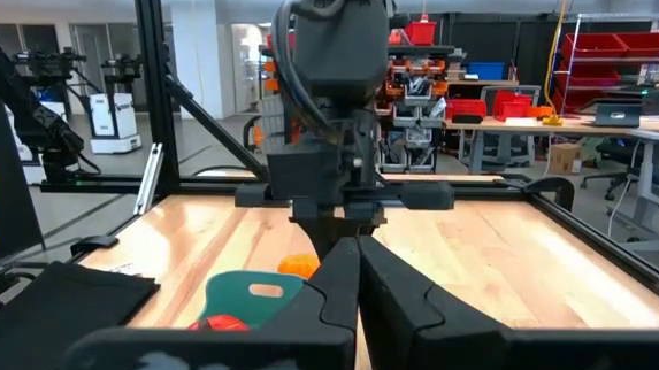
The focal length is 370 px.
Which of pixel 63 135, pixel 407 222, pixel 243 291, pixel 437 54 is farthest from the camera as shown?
pixel 437 54

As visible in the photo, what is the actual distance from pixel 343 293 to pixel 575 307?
44.7 centimetres

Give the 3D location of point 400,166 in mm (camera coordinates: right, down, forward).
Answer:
(441, -117, 2336)

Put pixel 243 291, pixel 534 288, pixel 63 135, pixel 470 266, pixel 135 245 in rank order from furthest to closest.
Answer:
1. pixel 63 135
2. pixel 135 245
3. pixel 470 266
4. pixel 534 288
5. pixel 243 291

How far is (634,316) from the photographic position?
39.5 cm

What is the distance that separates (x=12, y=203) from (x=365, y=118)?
2659mm

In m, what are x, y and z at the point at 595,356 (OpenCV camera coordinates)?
(0.024, 0.016, 0.035)

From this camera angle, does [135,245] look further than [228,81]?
No

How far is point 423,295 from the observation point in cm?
6.8

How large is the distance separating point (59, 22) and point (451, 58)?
4.858 meters

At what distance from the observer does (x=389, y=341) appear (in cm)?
7.2

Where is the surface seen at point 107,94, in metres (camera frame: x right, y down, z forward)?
(-2.751, -1.117, 4.519)

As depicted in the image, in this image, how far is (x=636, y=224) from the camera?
98.69 inches

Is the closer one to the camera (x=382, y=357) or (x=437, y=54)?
(x=382, y=357)

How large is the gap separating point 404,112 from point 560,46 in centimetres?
259.0

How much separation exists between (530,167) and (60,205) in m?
4.105

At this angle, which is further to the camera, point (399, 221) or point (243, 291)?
point (399, 221)

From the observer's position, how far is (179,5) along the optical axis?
4.851 metres

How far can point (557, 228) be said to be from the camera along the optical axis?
61.4 centimetres

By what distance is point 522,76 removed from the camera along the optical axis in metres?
4.020

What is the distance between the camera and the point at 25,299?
373 mm

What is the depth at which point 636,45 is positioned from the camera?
139.70 inches

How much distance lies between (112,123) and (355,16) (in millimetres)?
5213
